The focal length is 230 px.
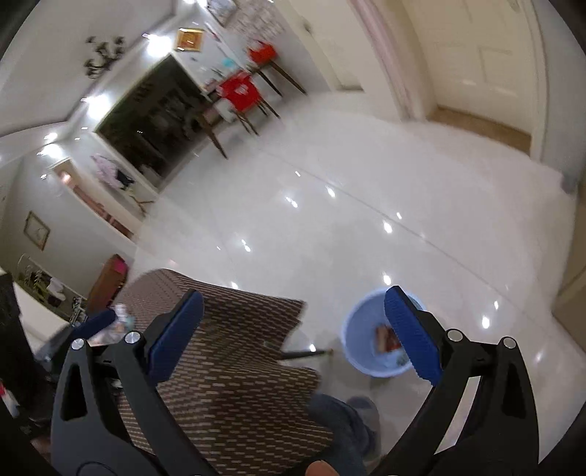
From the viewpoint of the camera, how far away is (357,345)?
2.116 ft

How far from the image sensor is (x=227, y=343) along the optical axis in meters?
0.263

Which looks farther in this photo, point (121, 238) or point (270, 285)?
point (121, 238)

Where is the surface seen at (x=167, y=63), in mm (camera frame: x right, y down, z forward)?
(-2623, -3430, 3245)

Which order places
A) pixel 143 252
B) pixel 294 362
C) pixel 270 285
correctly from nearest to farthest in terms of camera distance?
pixel 294 362 < pixel 270 285 < pixel 143 252

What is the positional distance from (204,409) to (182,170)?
468.7cm

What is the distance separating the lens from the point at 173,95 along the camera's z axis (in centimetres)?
375.9

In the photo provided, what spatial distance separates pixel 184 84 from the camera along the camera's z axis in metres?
3.708

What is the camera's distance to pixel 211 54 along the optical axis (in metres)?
3.298

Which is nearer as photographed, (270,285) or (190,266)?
(270,285)

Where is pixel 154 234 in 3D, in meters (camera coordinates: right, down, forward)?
(-2.023, 0.097, 2.875)

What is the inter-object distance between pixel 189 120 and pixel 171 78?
1120 millimetres

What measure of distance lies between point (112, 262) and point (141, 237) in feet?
2.674

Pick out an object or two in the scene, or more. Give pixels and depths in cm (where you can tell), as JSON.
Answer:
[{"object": "dark table leg", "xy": [304, 354]}, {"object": "white tiled floor", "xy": [366, 220], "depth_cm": 112.0}, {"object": "bin", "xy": [366, 330], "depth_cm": 69.8}, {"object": "blurred trash", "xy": [123, 317], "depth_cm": 34.1}]

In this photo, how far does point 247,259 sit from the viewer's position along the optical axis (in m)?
1.436

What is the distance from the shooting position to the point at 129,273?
2.704 m

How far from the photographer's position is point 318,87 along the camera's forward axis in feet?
8.345

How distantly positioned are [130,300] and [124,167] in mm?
4533
